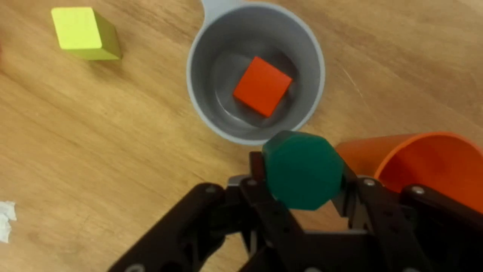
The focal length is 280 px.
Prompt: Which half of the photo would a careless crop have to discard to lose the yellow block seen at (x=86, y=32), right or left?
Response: left

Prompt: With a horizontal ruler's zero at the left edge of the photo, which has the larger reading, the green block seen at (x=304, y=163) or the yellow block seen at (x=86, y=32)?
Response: the green block

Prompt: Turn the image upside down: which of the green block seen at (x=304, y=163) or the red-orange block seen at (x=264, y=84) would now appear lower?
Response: the red-orange block

